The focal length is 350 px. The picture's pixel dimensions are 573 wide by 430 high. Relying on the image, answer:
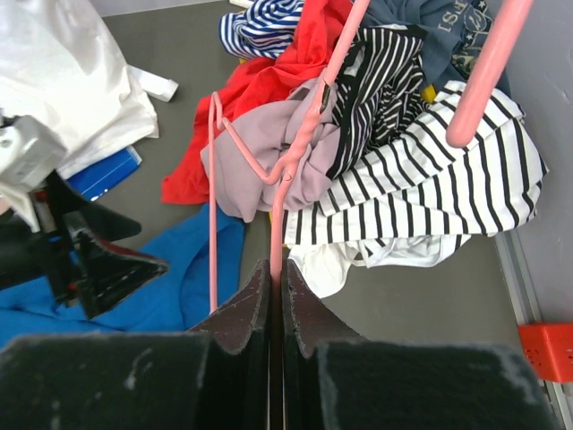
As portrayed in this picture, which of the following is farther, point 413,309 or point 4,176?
point 413,309

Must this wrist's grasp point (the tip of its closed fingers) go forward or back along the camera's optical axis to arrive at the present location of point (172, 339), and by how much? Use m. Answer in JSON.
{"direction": "back", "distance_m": 0.115}

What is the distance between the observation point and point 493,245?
18.18 inches

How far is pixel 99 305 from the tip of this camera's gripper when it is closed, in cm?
22.9

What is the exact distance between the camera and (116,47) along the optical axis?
19.74 inches

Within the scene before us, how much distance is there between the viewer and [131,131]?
532mm

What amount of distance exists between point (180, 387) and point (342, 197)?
0.387 m

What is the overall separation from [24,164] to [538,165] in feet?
1.537

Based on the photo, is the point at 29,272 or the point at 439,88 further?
the point at 439,88

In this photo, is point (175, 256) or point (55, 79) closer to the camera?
point (175, 256)

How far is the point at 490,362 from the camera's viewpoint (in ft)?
0.108

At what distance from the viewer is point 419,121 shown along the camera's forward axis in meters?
0.437

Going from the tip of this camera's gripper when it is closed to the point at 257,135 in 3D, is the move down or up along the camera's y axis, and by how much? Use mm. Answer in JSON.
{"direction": "up", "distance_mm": 112}

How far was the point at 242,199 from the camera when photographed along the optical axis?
1.308 feet

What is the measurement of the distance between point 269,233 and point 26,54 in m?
0.417

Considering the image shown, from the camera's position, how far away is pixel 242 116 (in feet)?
1.339

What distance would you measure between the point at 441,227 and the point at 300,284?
31.6 centimetres

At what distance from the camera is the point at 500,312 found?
43.7 cm

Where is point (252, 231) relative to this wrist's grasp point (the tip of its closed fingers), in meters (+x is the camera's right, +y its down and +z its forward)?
(-0.044, -0.001, 0.343)

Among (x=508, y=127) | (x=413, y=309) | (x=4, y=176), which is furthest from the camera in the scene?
(x=413, y=309)

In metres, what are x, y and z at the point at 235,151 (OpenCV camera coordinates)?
(-0.058, -0.075, 0.397)

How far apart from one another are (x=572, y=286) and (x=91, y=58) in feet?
2.263

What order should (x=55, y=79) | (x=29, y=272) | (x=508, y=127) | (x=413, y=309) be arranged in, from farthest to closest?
(x=55, y=79), (x=413, y=309), (x=508, y=127), (x=29, y=272)

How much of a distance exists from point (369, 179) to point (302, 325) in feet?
1.151

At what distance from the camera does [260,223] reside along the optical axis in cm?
49.5

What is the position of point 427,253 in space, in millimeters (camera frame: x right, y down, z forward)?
(168, 42, 415)

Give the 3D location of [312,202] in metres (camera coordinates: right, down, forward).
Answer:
(0.029, -0.017, 0.387)
